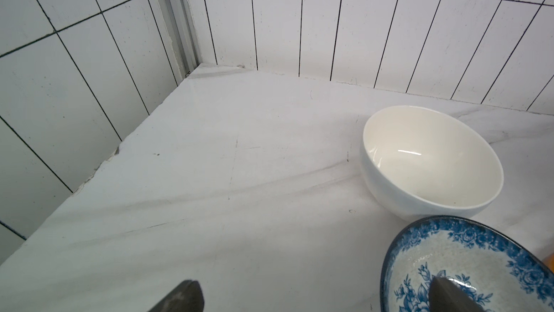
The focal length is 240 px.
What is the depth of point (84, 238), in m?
0.20
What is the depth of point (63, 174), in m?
0.26
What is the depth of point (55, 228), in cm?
20.3
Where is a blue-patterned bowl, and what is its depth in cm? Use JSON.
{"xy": [454, 247], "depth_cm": 17.5}
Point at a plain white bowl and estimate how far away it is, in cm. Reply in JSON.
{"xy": [432, 169], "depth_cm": 25.2}
